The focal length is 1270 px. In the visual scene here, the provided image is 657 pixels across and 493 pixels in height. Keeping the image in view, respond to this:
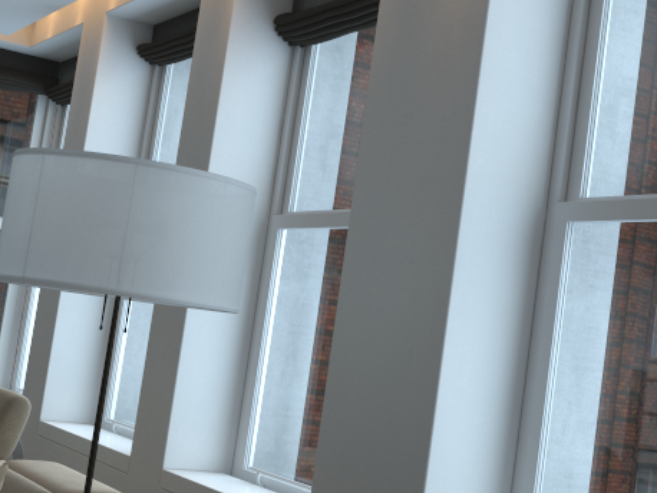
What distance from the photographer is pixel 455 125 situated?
3.98 m

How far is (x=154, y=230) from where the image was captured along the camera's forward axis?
11.3 ft

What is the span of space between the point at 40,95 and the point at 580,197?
5959 mm

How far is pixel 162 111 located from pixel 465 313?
390 centimetres

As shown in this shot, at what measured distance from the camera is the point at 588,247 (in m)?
3.84

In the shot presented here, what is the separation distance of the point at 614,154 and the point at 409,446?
1.10m

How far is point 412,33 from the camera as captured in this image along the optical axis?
4.31 m

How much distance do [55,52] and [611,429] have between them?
6.08 metres

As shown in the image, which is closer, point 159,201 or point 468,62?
point 159,201

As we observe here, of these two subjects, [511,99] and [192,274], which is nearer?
[192,274]

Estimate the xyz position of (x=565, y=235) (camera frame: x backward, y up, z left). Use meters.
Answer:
(-3.94, 0.03, -0.74)

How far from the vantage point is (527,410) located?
13.0ft

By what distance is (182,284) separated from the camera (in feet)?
11.5

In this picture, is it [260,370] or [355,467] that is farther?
[260,370]

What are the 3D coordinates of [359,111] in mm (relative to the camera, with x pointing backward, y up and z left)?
(-5347, 569, -131)

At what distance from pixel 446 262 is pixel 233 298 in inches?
26.9

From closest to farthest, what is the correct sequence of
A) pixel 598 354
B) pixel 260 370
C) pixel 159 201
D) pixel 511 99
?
pixel 159 201 → pixel 598 354 → pixel 511 99 → pixel 260 370

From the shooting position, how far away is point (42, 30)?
8.54 m

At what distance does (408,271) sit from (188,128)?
218 cm

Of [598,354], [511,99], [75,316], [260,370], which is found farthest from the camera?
[75,316]

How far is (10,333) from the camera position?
902cm

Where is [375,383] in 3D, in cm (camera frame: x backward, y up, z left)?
(-416, -45, -15)

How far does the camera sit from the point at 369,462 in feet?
13.5
